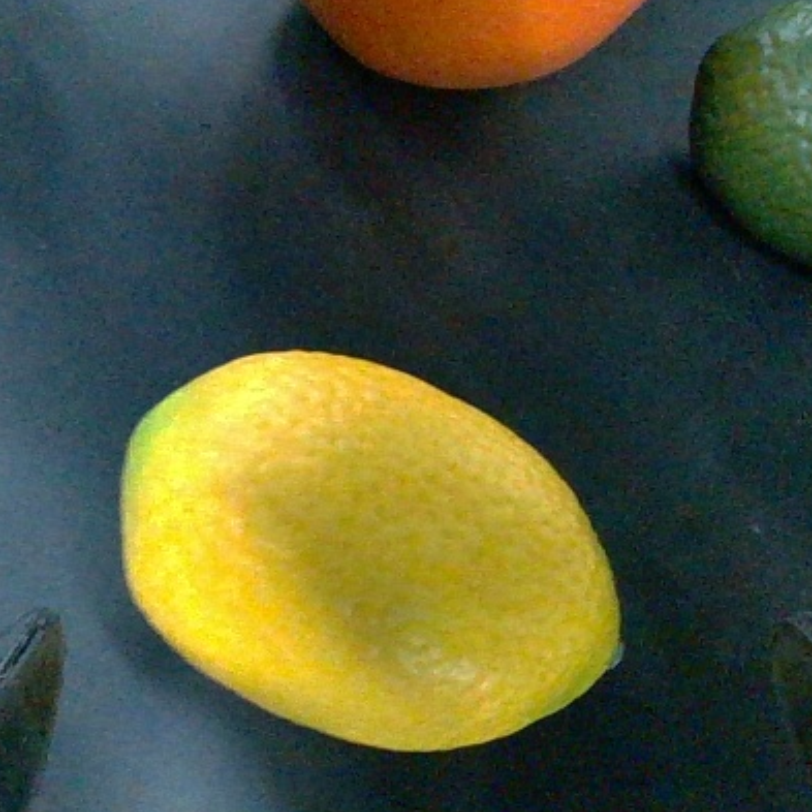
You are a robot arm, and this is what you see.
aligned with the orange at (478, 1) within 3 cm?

No

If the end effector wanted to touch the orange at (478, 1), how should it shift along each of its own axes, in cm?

right by 1.9 / up by 6.7 / forward by 11.6

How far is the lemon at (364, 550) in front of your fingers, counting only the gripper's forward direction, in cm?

1.5

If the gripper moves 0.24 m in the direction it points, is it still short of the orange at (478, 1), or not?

No

